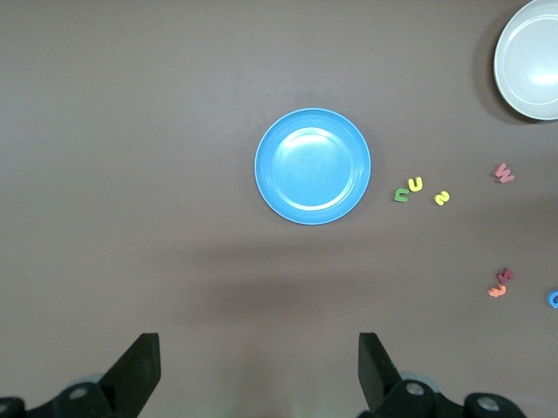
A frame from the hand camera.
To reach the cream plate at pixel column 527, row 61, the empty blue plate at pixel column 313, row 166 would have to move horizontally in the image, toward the right.
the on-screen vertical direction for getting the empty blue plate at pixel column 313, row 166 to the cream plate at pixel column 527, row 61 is up
